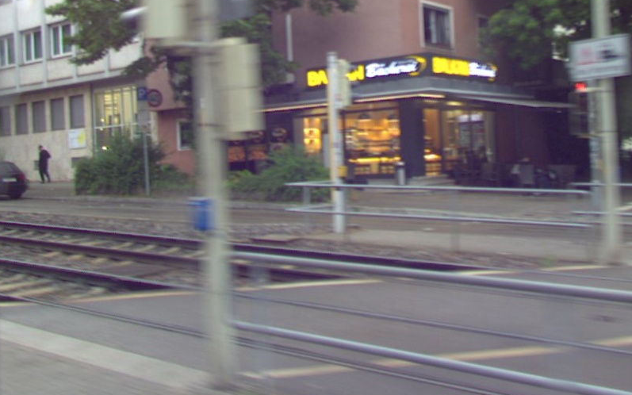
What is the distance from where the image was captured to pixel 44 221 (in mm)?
18159

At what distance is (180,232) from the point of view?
609 inches

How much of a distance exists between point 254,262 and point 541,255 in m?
4.17

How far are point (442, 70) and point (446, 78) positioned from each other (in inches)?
9.8

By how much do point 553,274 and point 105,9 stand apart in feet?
52.1

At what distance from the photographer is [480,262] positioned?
11.2m

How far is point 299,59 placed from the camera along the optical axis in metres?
26.5

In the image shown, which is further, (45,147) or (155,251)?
(45,147)

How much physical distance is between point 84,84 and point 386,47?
15456 millimetres

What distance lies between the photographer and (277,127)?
2784 centimetres

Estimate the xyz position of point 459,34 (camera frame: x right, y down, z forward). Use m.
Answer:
(4.93, -5.45, 26.98)

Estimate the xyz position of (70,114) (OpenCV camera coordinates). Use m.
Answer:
(-11.12, -3.65, 35.59)

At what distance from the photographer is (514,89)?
30.2m

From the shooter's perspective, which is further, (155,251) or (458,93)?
(458,93)

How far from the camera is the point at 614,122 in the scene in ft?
92.0

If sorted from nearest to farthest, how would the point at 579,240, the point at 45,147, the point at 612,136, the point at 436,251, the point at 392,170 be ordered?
the point at 436,251
the point at 579,240
the point at 392,170
the point at 612,136
the point at 45,147

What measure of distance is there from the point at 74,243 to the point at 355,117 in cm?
1609

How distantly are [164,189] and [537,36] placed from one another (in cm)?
1276

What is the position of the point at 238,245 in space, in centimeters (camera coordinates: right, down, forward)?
(-128, 76, 1298)

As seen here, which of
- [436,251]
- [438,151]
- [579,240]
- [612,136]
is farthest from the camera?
[612,136]

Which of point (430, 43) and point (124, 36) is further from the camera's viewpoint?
point (430, 43)

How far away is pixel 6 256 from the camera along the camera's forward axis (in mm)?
13068

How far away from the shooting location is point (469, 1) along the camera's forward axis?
27.7m
